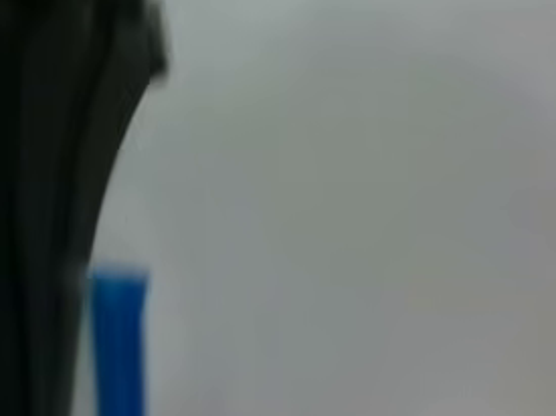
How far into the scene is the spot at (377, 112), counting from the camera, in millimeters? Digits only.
229
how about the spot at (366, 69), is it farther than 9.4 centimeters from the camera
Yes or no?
yes
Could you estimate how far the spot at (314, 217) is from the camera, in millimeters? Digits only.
229
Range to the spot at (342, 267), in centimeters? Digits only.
22.4
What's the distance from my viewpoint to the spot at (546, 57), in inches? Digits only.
8.6
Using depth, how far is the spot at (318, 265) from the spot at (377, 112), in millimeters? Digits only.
30
